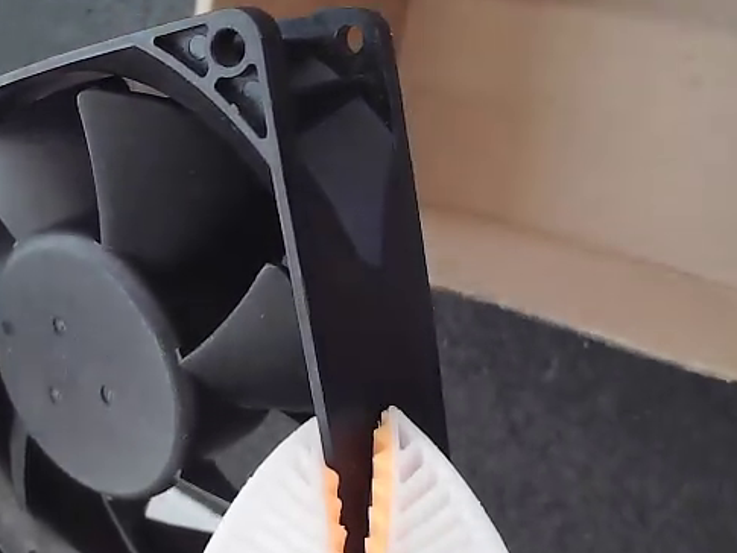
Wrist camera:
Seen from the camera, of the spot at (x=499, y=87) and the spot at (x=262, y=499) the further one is the spot at (x=499, y=87).
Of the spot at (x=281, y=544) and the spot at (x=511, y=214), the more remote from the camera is the spot at (x=511, y=214).
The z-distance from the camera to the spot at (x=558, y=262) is 0.233 m.
